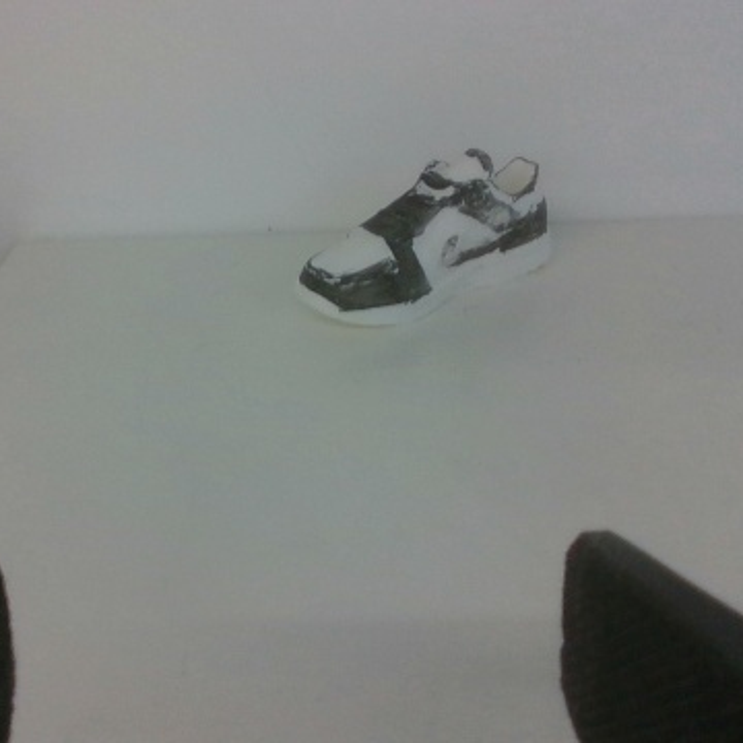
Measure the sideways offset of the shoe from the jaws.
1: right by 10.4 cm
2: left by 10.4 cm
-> 1
